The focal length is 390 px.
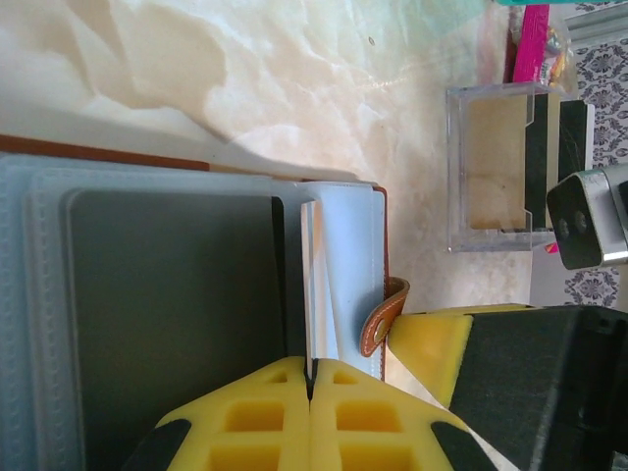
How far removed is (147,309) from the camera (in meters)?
0.084

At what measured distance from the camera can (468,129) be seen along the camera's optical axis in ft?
0.840

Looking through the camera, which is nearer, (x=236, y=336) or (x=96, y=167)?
(x=96, y=167)

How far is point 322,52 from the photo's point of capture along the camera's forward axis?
137 mm

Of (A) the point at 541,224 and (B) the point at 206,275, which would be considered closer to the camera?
(B) the point at 206,275

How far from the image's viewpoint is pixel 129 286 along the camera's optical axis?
81 mm

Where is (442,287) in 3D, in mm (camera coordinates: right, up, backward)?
(86, -31, -247)

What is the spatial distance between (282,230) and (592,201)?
5.17 inches

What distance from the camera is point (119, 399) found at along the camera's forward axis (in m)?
0.079

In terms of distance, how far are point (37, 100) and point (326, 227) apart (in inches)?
3.41

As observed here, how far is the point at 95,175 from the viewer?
0.250 feet

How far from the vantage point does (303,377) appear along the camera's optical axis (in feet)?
0.264

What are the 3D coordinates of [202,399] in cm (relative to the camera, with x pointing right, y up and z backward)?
(-1.9, -3.0, -7.1)

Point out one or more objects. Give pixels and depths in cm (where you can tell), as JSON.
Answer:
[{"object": "thin dark credit card", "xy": [293, 285], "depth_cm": 12.4}, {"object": "clear plastic box", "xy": [496, 167]}]

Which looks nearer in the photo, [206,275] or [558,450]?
[206,275]

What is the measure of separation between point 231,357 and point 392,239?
0.359ft

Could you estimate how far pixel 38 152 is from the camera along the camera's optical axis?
70 millimetres

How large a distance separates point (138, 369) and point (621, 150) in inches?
28.89
